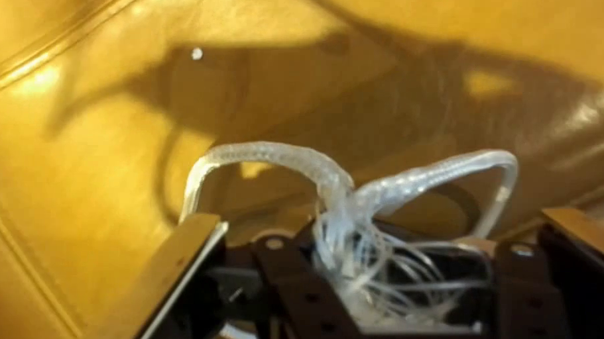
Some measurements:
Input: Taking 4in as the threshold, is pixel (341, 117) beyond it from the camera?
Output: Yes
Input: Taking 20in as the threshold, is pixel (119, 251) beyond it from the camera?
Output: No
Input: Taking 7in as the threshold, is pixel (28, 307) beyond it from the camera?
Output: Yes
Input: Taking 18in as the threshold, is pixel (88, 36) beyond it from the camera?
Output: No
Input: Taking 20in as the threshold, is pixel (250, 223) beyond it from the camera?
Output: No
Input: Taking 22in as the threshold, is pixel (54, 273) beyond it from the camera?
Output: No
